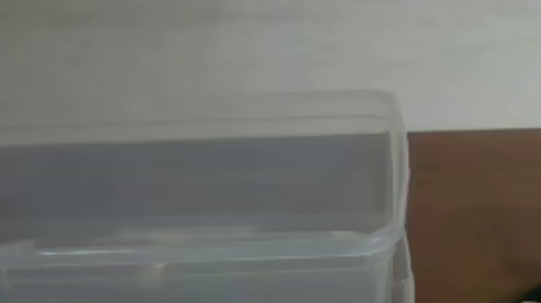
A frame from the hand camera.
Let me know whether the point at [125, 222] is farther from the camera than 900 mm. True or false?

false

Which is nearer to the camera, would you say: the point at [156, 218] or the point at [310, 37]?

the point at [156, 218]

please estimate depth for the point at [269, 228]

around 477 mm

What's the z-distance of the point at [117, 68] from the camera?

around 638 mm

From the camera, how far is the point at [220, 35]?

around 609 mm

